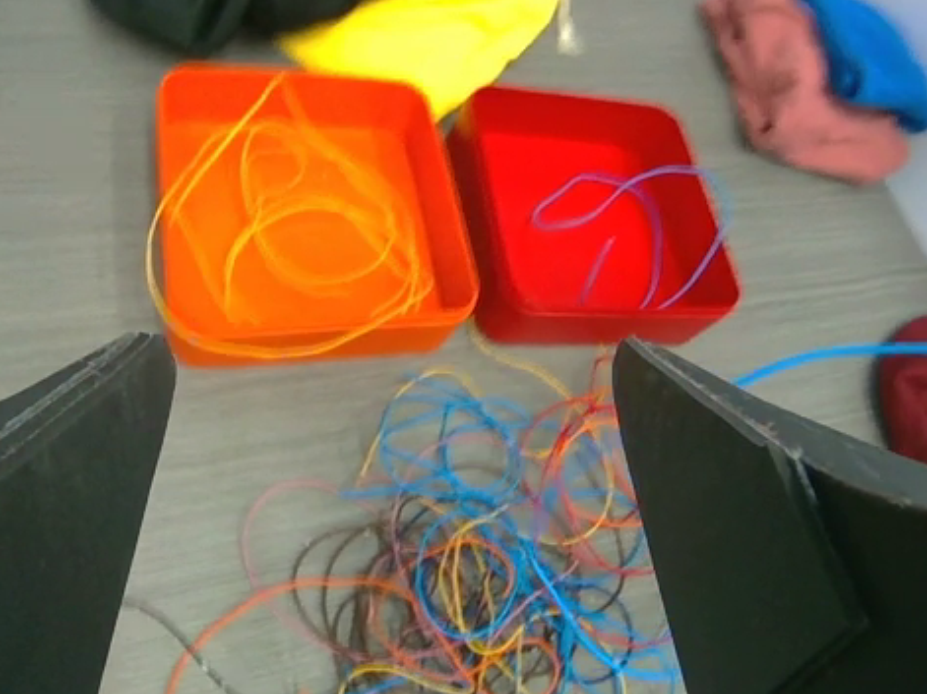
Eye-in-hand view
Only counting the approach direction, the orange tray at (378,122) is forward of the fingertip plane by 36.7 centimeters.
In the left-right direction, the orange tray is displaced from the claw by 1.6 centimeters to the left.
